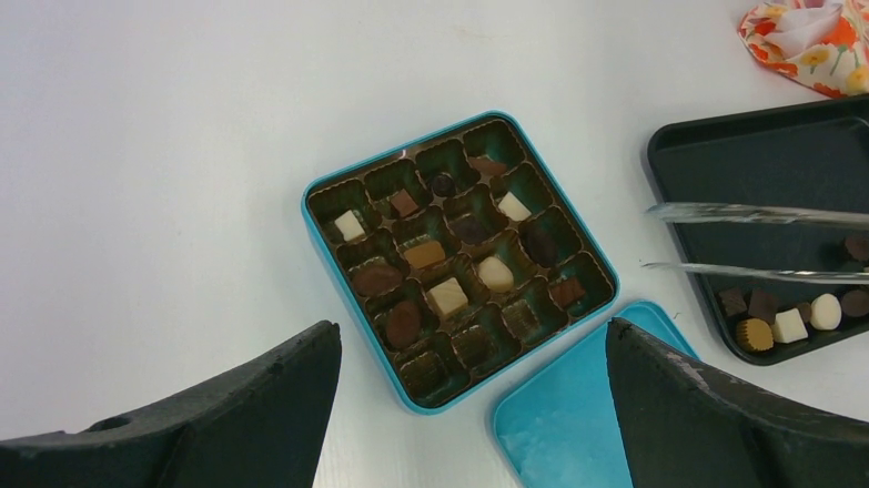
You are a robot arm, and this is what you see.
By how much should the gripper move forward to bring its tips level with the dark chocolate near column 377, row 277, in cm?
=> 14.1
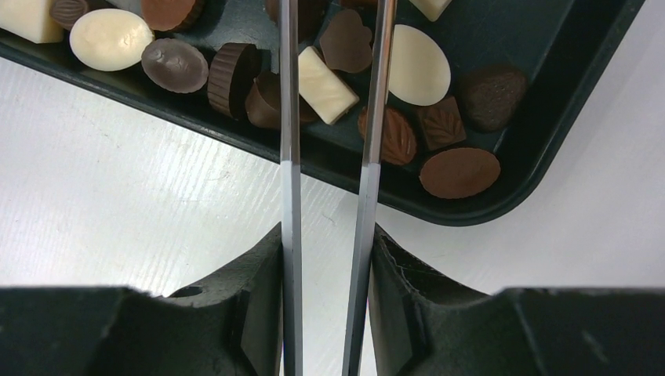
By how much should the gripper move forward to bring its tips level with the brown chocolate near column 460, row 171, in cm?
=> 2.5
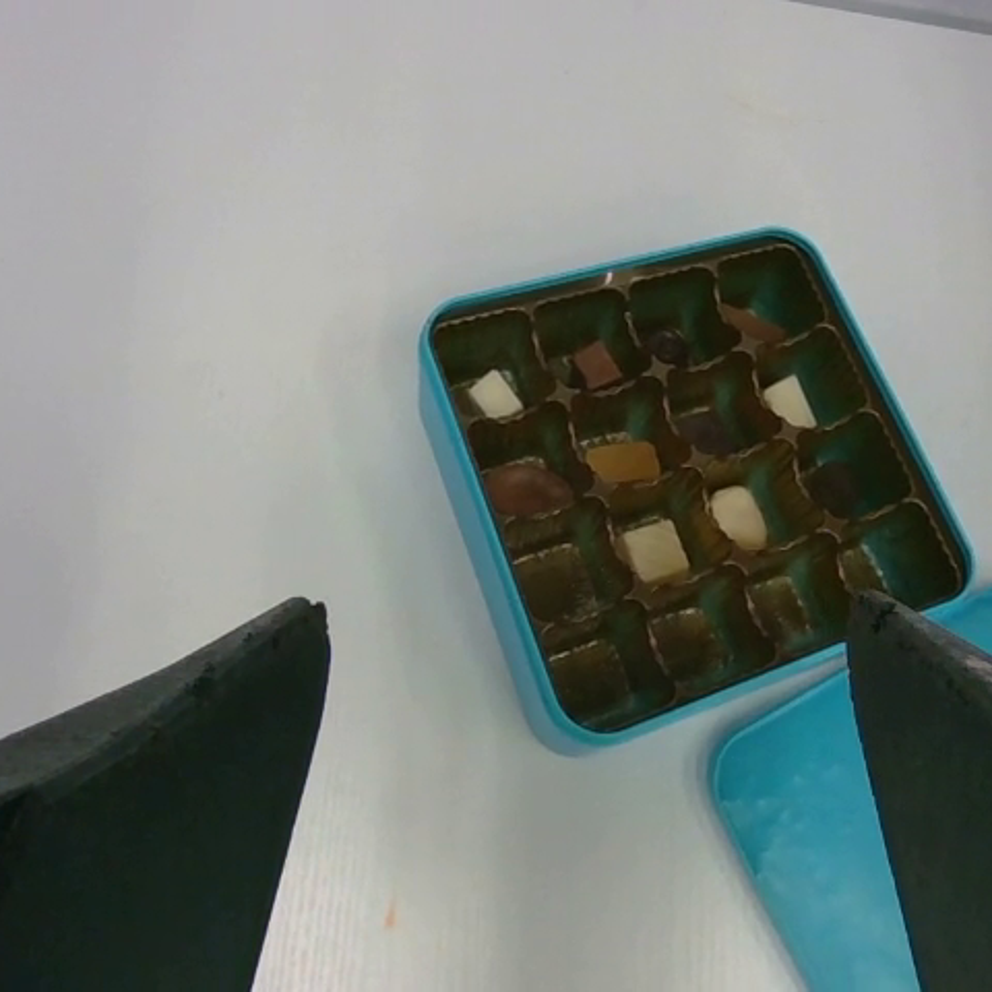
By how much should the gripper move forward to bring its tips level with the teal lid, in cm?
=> 5.7
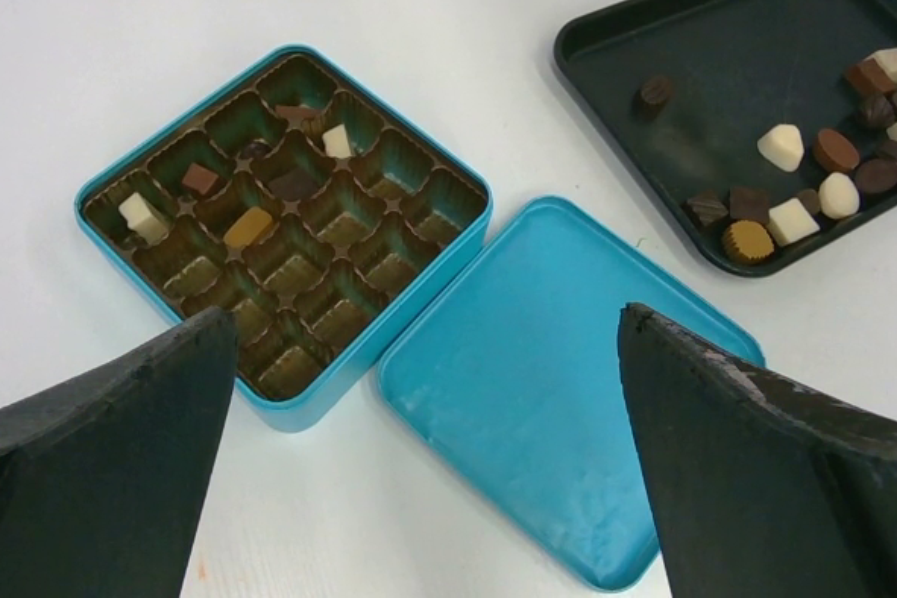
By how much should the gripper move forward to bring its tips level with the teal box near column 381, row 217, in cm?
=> 19.4
